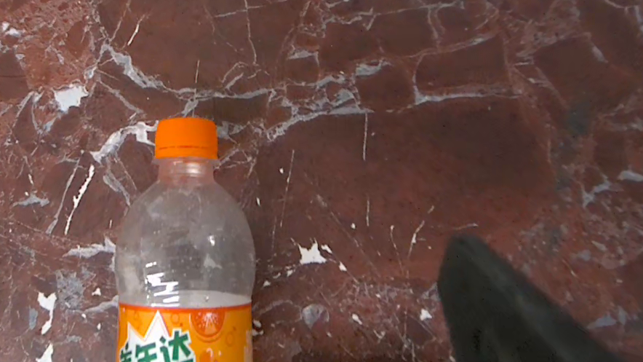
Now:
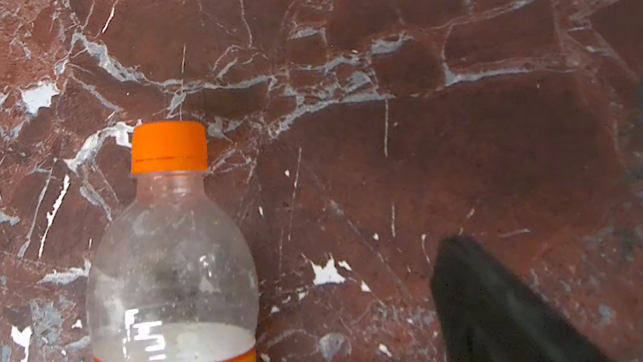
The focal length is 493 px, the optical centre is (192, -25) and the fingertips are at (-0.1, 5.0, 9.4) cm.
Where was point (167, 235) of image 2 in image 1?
[179, 217]
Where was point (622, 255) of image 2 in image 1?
[550, 247]
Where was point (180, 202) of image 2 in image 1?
[192, 189]
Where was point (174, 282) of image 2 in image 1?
[183, 257]
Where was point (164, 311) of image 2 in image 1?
[176, 278]
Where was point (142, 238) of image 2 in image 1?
[156, 219]
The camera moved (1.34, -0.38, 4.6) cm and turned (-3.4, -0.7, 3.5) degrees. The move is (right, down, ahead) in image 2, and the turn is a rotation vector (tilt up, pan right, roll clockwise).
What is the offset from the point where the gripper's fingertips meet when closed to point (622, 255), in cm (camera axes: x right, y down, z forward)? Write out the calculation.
In image 1: (550, 247)
Lens distortion: small
Corrected for the turn = (550, 247) rotated by (3.4, 0.7, -3.5) degrees = (564, 190)
Parallax in y = 190 - 255 = -65 px
Pixels from centre = 190 - (-25) = 215 px
Depth = (focal length * move down - pixels from centre * move ahead) / parallax = (493 * (-0.38) - 215 * 4.6) / (-65) = (-187.34 - 989) / (-65) = -1176.34 / (-65) = 18.1 cm
Right of the camera: about 15.9 cm
Down from the camera: about 9.6 cm
Offset = (right, down, depth) - fingertips = (15.9, 9.6, 18.1) - (-0.1, 5.0, 9.4) = (16.0, 4.6, 8.7) cm
Between the fingers? no
